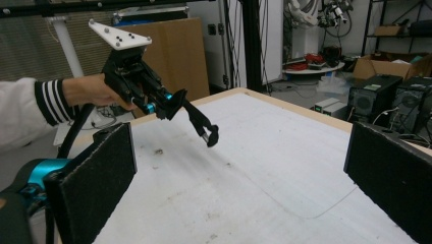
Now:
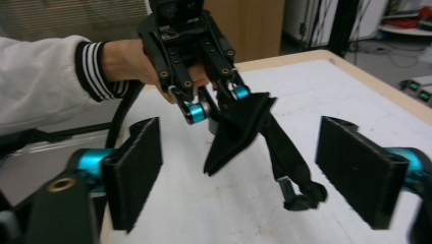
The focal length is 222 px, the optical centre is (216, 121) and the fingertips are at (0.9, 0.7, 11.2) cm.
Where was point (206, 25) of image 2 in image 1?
[143, 66]
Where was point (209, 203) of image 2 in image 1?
[164, 210]
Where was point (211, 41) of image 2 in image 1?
[147, 74]
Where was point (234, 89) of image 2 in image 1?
[165, 95]
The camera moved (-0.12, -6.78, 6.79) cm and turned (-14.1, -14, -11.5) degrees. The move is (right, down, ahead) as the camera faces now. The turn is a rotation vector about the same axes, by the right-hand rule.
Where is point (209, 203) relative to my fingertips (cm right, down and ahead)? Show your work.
In image 1: (164, 210)
Lens distortion: small
With the camera's turn undone = (164, 210) rotated by (14.1, 14, 11.5) degrees = (211, 144)
Parallax in y = 144 - 203 = -59 px
Pixels from centre = 144 - 121 = 23 px
Depth = (focal length · move down - pixels from centre · move ahead) / parallax = (222 · (-6.78) - 23 · 6.79) / (-59) = (-1505.16 - 156.17) / (-59) = -1661.33 / (-59) = 28.2 cm
Right of the camera = (x - centre x) · depth / focal length = (209 - 216) · 28.2 / 222 = -0.9 cm
Down from the camera = (y - centre y) · depth / focal length = (203 - 121) · 28.2 / 222 = 10.4 cm
From the fingertips = (right, down, depth) - fingertips = (-0.9, 10.4, 28.2) - (0.9, 0.7, 11.2) = (-1.8, 9.7, 17.0) cm
Would the fingertips close on that exact spot? no
